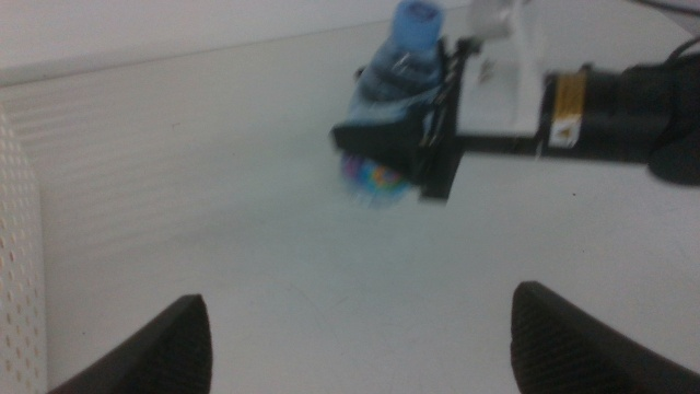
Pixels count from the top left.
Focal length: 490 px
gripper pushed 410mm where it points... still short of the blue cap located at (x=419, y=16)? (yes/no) No
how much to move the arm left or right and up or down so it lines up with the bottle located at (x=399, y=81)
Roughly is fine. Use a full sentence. Lining up the fingers on the bottle located at (x=399, y=81) means moving them 32mm right and 16mm up.
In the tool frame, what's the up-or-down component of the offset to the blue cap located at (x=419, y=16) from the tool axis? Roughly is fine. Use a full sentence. From the hand camera's perspective, the blue cap located at (x=419, y=16) is offset from the gripper centerline by 59mm up.
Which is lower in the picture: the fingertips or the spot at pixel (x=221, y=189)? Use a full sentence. The fingertips are lower in the picture.
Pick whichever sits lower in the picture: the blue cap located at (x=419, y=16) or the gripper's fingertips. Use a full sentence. The gripper's fingertips are lower in the picture.
